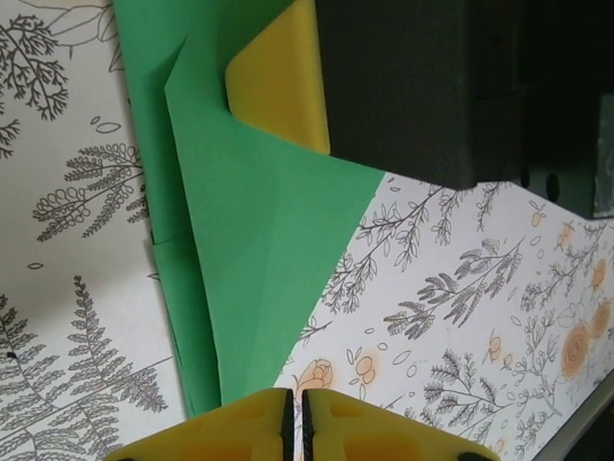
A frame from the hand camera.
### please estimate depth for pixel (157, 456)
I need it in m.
Close to 0.062m.

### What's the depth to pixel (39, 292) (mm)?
Roughly 109mm.

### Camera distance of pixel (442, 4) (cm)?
The camera is 9.0cm from pixel (442, 4).

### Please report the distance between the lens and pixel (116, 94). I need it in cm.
Pixel (116, 94) sits about 11.5cm away.

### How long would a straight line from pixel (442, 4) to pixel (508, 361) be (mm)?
It comes to 225mm.

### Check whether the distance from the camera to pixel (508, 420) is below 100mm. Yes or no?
no

